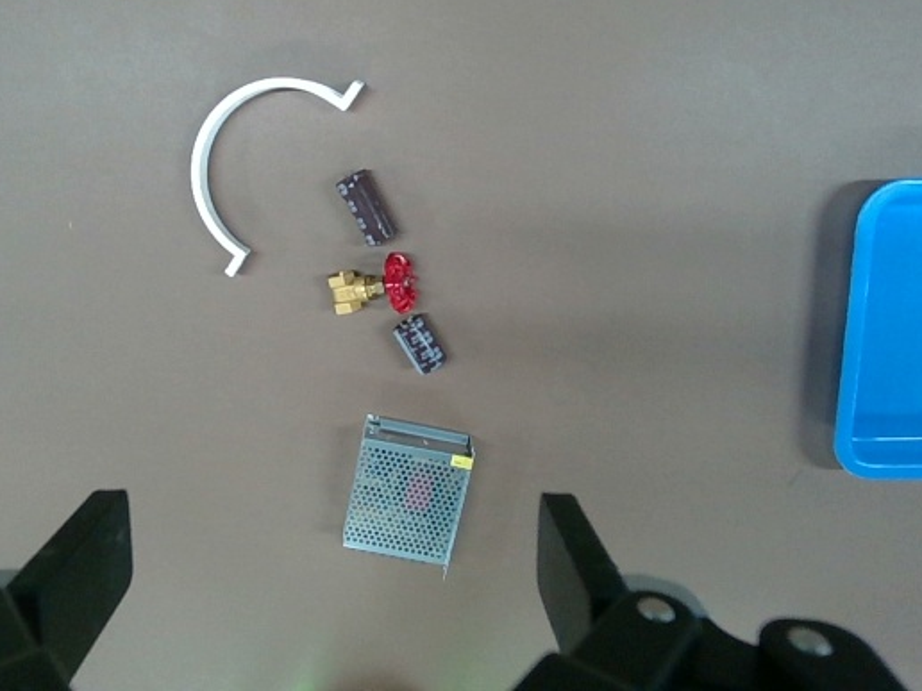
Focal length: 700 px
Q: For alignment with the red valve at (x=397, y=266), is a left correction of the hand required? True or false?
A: false
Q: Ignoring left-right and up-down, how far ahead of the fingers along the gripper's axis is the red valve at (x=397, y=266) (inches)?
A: 16.5
